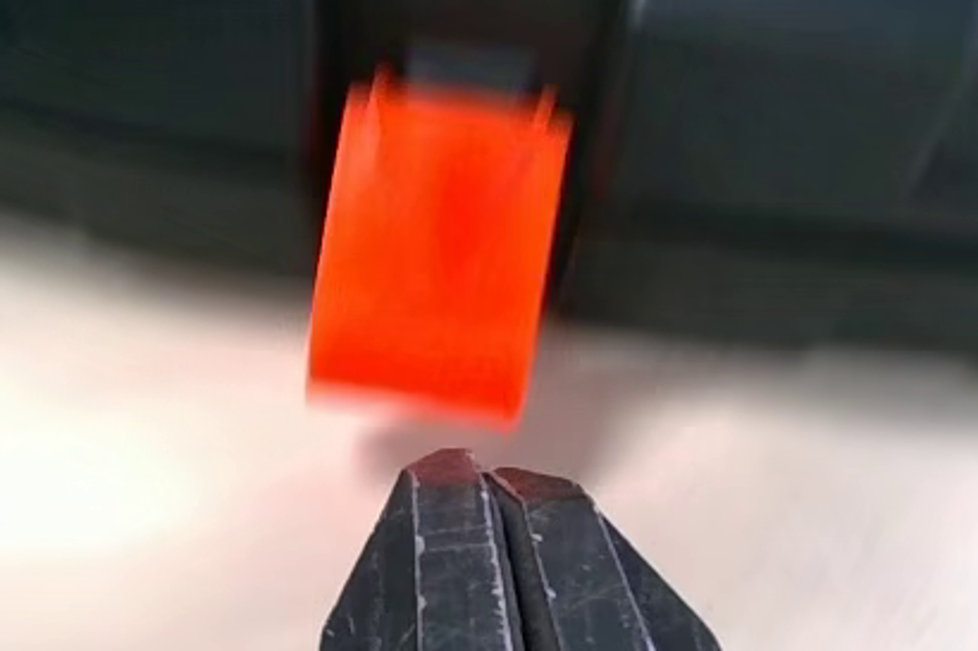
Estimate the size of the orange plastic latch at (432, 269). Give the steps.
Physical size ≈ 3.5 cm
Opposite edges: (412, 397), (461, 93)
Size in the image = √((461 - 412)² + (397 - 93)²) = 308 px
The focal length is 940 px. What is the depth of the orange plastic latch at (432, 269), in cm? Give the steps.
Depth = focal length × physical size / size in the image = 940 × 3.5 / 308 = 10.7 cm
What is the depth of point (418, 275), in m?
0.106
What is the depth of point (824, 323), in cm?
13.0
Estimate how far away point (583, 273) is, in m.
0.127
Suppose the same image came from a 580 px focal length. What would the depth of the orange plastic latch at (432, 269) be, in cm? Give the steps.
Depth = focal length × physical size / size in the image = 580 × 3.5 / 308 = 6.6 cm
